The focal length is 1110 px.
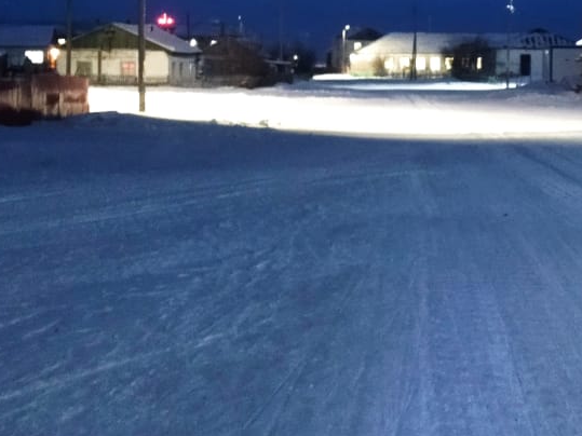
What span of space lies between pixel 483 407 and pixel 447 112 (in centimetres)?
3671

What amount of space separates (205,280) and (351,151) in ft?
42.9

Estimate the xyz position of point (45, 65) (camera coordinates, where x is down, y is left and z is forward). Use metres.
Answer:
(-10.32, 16.27, 76.13)

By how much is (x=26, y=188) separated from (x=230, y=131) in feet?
34.5

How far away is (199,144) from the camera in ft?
79.7

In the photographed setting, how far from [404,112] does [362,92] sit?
3065 cm

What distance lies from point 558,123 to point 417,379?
28.5 metres

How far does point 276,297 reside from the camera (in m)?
9.34

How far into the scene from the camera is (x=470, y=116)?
130ft

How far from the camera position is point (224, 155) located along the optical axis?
22298mm

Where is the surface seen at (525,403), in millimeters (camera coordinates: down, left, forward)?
(1058, -1339, 6336)

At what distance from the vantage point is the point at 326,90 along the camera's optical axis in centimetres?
7702

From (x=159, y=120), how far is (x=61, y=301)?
2076cm

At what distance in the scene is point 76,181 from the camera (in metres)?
18.0

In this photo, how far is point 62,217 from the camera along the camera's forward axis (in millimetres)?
14051

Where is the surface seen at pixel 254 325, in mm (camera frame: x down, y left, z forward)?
(785, 259, 8409)

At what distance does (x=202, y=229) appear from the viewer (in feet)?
42.3

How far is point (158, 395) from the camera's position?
6.78 meters
